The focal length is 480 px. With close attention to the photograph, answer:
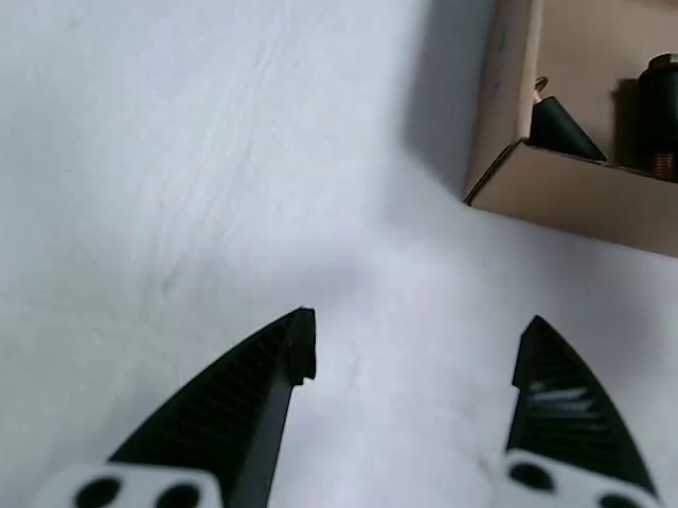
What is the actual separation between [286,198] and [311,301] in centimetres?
4.4

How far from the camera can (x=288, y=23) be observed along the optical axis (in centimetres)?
22.7

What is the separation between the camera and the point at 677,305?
193 mm

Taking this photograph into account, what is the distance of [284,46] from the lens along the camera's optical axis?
222 millimetres

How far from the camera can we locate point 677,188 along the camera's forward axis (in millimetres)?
154

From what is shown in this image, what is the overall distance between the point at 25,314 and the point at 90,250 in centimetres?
3.1

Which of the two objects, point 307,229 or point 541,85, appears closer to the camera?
point 307,229

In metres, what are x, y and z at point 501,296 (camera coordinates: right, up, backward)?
(0.064, -0.017, -0.188)

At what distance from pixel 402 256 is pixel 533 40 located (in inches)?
3.49

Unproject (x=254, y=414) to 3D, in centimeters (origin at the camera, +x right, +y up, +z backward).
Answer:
(-1.7, -3.2, -9.4)

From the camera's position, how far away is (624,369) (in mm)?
182

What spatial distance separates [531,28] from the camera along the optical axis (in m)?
0.165

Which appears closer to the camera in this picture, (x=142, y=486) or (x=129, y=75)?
(x=142, y=486)

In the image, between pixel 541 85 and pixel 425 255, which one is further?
pixel 541 85

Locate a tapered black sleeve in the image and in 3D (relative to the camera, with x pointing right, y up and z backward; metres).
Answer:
[560,128], at (0.089, 0.050, -0.193)

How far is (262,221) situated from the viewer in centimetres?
19.0

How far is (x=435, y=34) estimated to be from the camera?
23.2 cm
